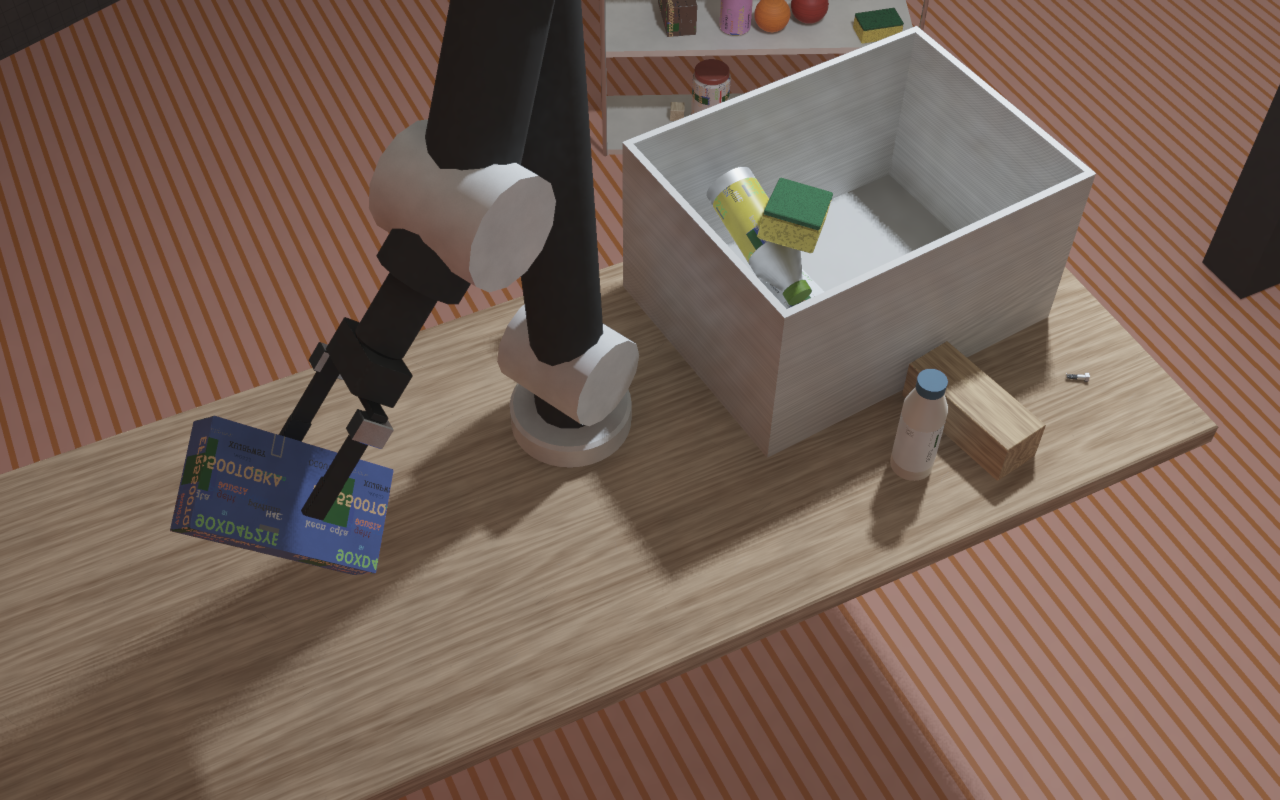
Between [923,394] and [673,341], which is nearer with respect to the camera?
[923,394]

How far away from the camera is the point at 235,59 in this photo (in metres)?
3.373

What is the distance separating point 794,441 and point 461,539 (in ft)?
1.219

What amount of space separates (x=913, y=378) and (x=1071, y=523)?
1.117 meters

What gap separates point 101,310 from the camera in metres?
2.852

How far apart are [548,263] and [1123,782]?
1.434 meters

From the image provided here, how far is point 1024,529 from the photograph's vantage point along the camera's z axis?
252.9 centimetres

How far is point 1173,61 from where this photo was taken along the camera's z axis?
3394 millimetres

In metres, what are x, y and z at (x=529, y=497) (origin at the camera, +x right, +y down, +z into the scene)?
(-0.116, 0.102, 1.496)

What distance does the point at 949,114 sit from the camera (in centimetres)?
166.1

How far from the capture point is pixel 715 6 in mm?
3054

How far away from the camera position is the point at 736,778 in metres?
2.225

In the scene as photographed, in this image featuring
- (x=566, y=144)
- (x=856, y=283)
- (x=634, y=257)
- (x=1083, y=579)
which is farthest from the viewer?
(x=1083, y=579)

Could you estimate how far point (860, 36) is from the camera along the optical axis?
9.746 ft

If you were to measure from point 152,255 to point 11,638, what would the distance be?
1.703m

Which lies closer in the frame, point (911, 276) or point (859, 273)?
point (911, 276)

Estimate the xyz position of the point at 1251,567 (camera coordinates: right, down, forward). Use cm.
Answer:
(106.4, 29.1, 248.2)
